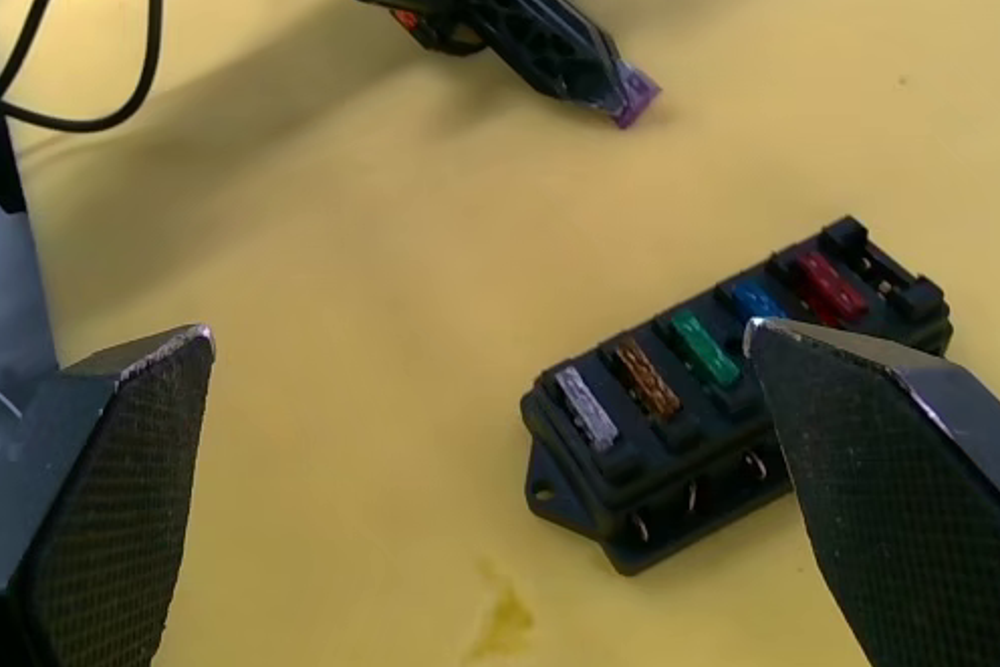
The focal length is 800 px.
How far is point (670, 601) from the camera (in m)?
0.174
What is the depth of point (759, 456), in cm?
17.3
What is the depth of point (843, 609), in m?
0.083
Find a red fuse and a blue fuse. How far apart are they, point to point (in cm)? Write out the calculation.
Red fuse: pixel (833, 295), depth ≈ 17.8 cm
Blue fuse: pixel (753, 299), depth ≈ 18.2 cm
Offset across the image ≈ 1.7 cm
Depth offset = 18.2 - 17.8 = 0.4 cm
Distance = √(offset across the image² + depth offset²) = √(1.7² + 0.4²) = 1.7 cm
